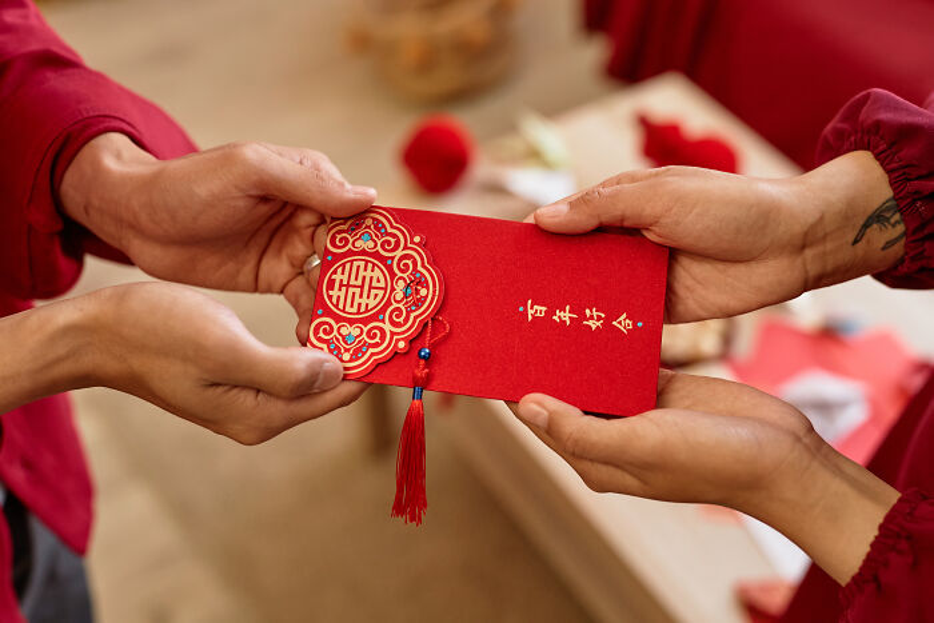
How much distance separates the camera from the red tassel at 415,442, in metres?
Maybe 0.632 m.

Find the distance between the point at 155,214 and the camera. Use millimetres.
Maybe 649 mm.

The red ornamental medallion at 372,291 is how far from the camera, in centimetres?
The camera is 63.8 cm from the red ornamental medallion at 372,291.

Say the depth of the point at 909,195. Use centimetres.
Roughly 61.2 cm from the viewpoint.

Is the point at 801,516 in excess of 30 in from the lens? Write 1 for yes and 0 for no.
0

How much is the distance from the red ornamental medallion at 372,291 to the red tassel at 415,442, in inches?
Roughly 3.1 in.

